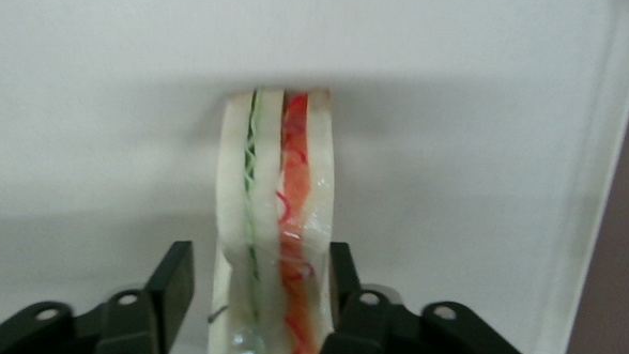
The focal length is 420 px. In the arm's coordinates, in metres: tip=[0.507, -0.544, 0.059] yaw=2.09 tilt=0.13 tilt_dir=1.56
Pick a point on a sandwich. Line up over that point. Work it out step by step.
Sandwich: pixel (259, 270)
Going straight down, the gripper lands at: (263, 260)
Offset right in the picture ≈ -0.002 m
Offset up in the picture ≈ -0.001 m
Picture right, in the arm's axes = (cos(yaw), sin(yaw)) = (cos(2.09), sin(2.09)) = (-0.496, 0.868)
Picture up, in the arm's axes = (-sin(yaw), cos(yaw)) = (-0.868, -0.496)
Move = offset right × picture right + offset up × picture up = -0.002 × (-0.496, 0.868) + (-0.001) × (-0.868, -0.496) = (0.002, -0.001) m
Goal = tip + move = (0.507, -0.544) + (0.002, -0.001) = (0.509, -0.545) m
Distance to move = √(0.002² + (-0.001)²) = 0.002 m
Lined up before the move (within 0.02 m)? 0.002 < 0.02, so yes
